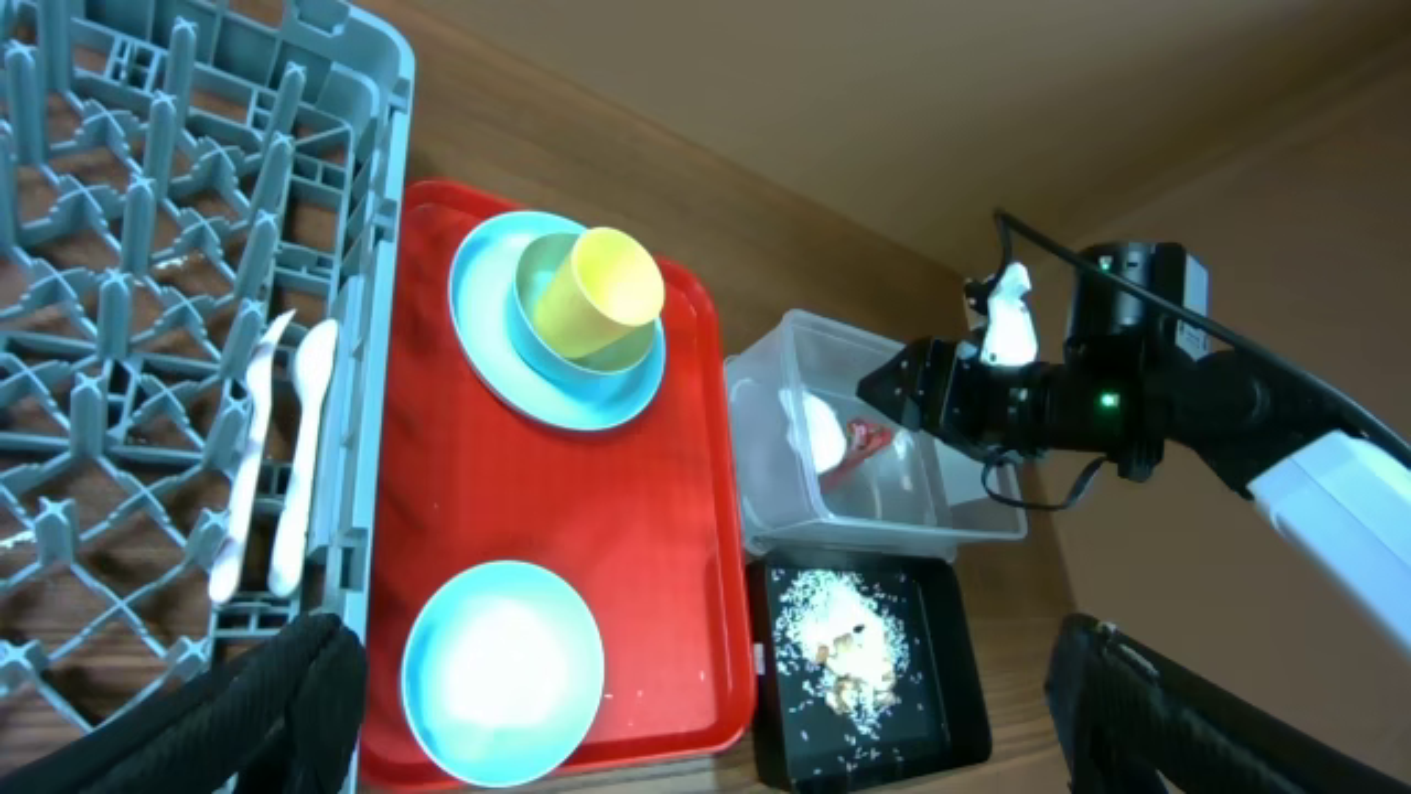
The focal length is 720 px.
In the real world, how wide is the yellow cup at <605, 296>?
2.6 in
